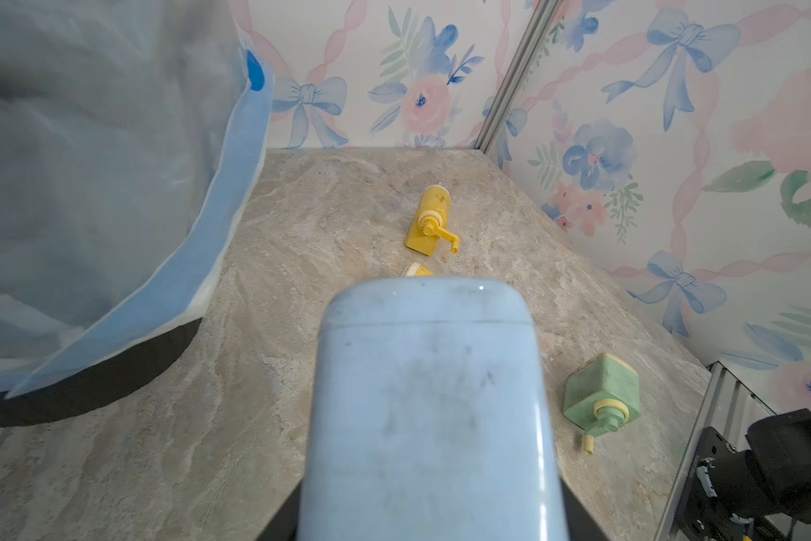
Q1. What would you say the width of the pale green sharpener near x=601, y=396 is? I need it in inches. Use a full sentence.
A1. To grasp the pale green sharpener near x=601, y=396, the gripper must open about 3.7 in.

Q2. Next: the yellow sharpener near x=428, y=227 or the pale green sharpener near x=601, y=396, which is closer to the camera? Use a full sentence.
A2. Comparing the yellow sharpener near x=428, y=227 with the pale green sharpener near x=601, y=396, the nearer to the camera is the pale green sharpener.

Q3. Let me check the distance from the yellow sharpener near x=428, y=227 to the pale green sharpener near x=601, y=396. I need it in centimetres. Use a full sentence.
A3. The straight-line distance between the yellow sharpener near x=428, y=227 and the pale green sharpener near x=601, y=396 is 29.2 cm.

